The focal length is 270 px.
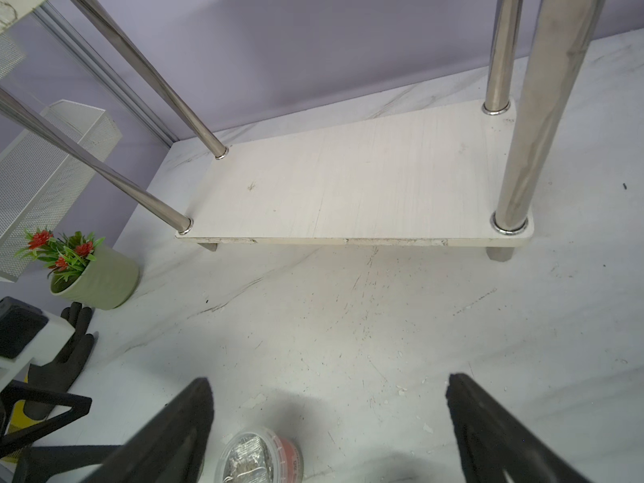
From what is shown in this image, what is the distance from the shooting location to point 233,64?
0.597 meters

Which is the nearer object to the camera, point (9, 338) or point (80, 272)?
point (9, 338)

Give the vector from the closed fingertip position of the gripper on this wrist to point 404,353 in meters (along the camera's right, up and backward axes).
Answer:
(0.090, -0.068, -0.208)

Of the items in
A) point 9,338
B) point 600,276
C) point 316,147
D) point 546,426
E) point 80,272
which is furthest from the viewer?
point 80,272

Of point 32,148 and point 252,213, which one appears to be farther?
point 32,148

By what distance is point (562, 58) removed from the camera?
0.136 meters

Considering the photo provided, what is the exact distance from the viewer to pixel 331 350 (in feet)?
1.105

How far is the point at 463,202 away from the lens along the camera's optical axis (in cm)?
28.9

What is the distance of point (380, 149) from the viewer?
14.75 inches

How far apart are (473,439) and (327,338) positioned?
0.275 m

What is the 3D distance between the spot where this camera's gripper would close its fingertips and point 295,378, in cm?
26.7

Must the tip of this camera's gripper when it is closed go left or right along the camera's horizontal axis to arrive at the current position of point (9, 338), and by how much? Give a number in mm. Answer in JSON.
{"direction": "left", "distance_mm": 228}

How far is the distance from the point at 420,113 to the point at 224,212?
32.7cm

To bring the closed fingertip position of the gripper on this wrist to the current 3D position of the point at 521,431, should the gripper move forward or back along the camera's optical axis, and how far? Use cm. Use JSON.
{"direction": "back", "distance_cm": 3.0}

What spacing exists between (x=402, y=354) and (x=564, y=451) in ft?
0.471

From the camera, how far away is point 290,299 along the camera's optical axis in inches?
15.51

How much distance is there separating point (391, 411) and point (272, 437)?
121mm

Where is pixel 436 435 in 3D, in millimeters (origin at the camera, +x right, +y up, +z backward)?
(109, -173, -260)

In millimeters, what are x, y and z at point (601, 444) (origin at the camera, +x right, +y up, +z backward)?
(226, -153, -217)

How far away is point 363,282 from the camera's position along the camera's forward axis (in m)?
0.362

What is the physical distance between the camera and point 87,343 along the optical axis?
502 millimetres

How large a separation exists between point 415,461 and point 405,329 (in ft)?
0.375

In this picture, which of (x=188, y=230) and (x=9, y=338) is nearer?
(x=9, y=338)

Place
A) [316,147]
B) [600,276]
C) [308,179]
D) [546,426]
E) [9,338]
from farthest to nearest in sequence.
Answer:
1. [316,147]
2. [308,179]
3. [600,276]
4. [546,426]
5. [9,338]

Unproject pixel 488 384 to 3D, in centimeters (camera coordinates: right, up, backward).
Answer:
(16.2, -13.0, -26.3)

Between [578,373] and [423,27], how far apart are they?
51.5 centimetres

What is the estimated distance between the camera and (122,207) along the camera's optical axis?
2.334 feet
